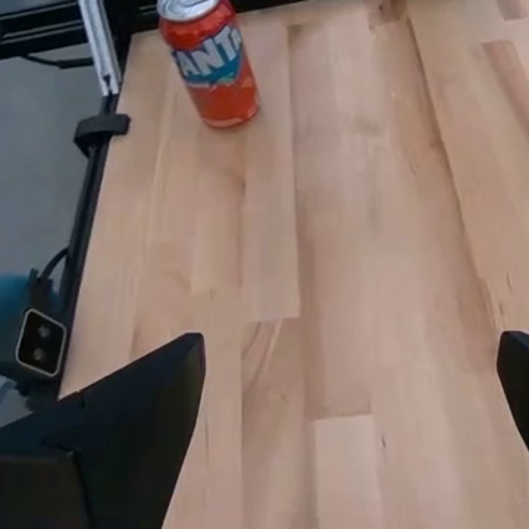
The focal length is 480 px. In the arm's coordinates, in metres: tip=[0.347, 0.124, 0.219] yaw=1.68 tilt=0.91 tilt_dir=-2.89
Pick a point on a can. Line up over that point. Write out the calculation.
Can: at (200, 30)
Spot straight below the gripper: (392, 479)
Gap right in the image ≈ -0.125 m
Gap up in the image ≈ 0.325 m
Image right, in the arm's axes = (cos(yaw), sin(yaw)) = (cos(1.68), sin(1.68)) = (-0.109, 0.994)
Image up, in the arm's axes = (-sin(yaw), cos(yaw)) = (-0.994, -0.109)
Move = gap right × image right + gap up × image up = -0.125 × (-0.109, 0.994) + 0.325 × (-0.994, -0.109) = (-0.309, -0.160) m
Goal = tip + move = (0.347, 0.124) + (-0.309, -0.160) = (0.038, -0.036) m
Length of the move = √((-0.309)² + (-0.160)²) = 0.348 m
Lined up already (within 0.02 m)? 0.348 ≥ 0.02, so no
